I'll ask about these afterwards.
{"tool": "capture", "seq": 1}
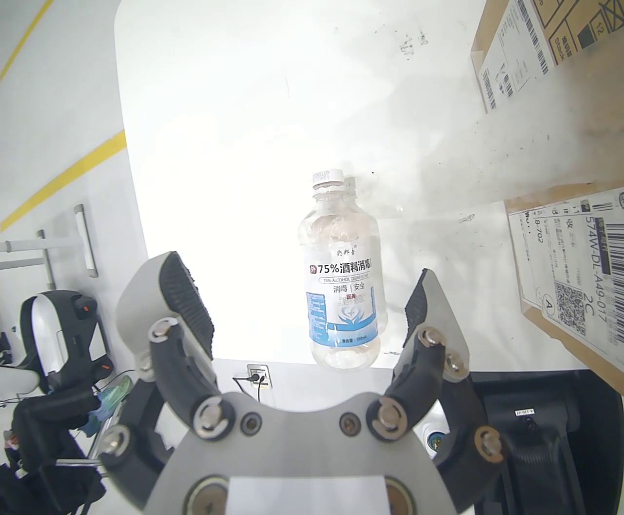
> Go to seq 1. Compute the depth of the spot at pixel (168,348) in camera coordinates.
7.8 cm
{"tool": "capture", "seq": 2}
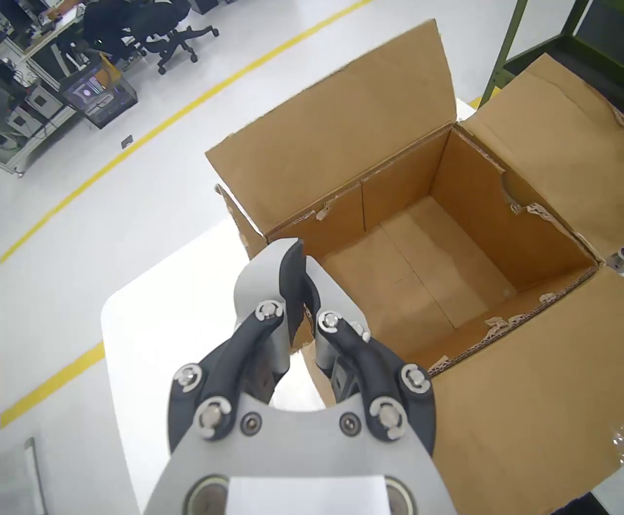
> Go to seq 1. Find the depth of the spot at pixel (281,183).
26.4 cm
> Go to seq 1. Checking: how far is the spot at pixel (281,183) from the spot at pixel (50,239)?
222.7 cm
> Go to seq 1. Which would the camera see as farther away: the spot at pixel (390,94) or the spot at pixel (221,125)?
the spot at pixel (221,125)
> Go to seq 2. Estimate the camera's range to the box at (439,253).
40.1 cm
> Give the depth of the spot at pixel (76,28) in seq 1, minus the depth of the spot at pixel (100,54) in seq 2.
-49.4 cm
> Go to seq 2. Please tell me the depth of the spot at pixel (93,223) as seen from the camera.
159.4 cm
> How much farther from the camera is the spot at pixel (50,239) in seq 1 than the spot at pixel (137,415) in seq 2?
112.0 cm
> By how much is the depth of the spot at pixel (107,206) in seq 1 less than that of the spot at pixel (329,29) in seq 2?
44.4 cm
